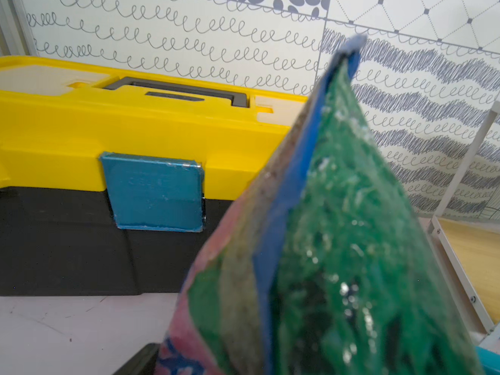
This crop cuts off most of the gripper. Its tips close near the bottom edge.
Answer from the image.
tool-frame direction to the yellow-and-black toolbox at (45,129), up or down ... up
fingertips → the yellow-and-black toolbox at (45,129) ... 197 millimeters
